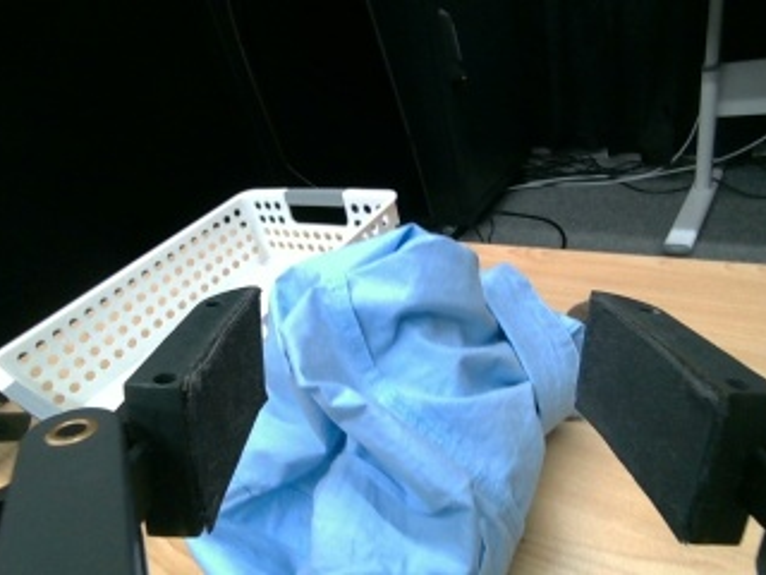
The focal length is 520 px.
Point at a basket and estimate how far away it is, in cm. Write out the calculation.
Location: (61, 370)
Opposite edges: (20, 403), (347, 190)
Size in pixels = √((347 - 20)² + (403 - 190)²) = 390 px
Physical size ≈ 29.7 cm
Depth = focal length · physical size / size in pixels = 520 · 29.7 / 390 = 39.6 cm
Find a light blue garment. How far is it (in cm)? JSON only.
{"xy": [422, 353], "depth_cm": 24.2}
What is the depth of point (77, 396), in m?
0.44
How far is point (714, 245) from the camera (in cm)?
140.0
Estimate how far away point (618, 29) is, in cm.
170.8
